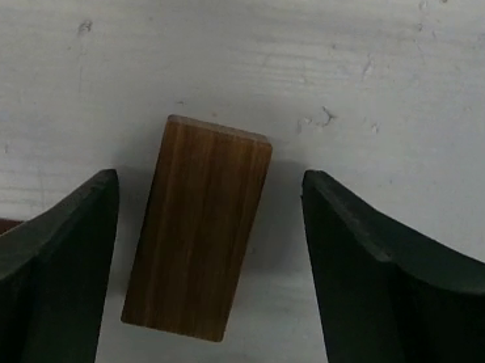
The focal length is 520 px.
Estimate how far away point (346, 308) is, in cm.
10.2
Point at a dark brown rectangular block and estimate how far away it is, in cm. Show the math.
Pixel: (210, 176)
Edge pixels: (173, 332), (221, 126)
Span in the image = sqrt((221 - 173)**2 + (332 - 126)**2) = 212 px
True span ~ 6.0 cm
Distance from the camera = focal length * true span / span in the image = 520 * 6.0 / 212 = 14.7 cm
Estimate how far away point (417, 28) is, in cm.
14.2
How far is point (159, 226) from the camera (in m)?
0.14
